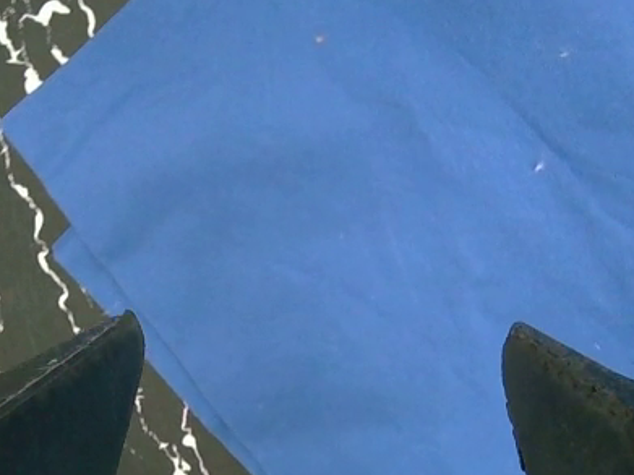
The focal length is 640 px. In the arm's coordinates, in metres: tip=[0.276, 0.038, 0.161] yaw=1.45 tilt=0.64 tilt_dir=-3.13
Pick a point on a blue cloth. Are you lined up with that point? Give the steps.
Blue cloth: pixel (436, 102)
Spot straight below the gripper: (355, 223)
Offset right in the picture ≈ 0.033 m
Offset up in the picture ≈ 0.052 m
Picture right, in the arm's axes = (cos(yaw), sin(yaw)) = (cos(1.45), sin(1.45)) = (0.121, 0.993)
Picture up, in the arm's axes = (-sin(yaw), cos(yaw)) = (-0.993, 0.121)
Move = offset right * picture right + offset up * picture up = 0.033 * (0.121, 0.993) + 0.052 * (-0.993, 0.121) = (-0.048, 0.039) m
Goal = tip + move = (0.276, 0.038) + (-0.048, 0.039) = (0.228, 0.077) m
Distance to move = sqrt((-0.048)^2 + 0.039^2) = 0.062 m
Lined up (within 0.02 m)? 0.062 >= 0.02, so no
